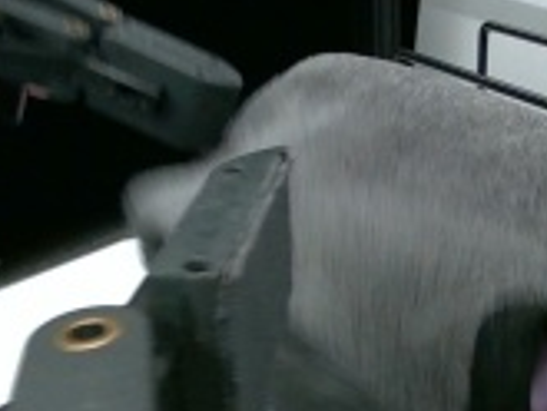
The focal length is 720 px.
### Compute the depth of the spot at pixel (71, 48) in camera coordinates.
Roughly 20.2 centimetres from the viewpoint.

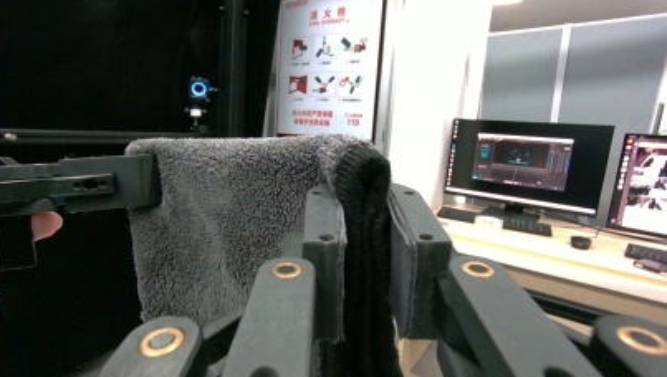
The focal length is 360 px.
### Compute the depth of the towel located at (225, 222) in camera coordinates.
Roughly 16.0 centimetres from the viewpoint.

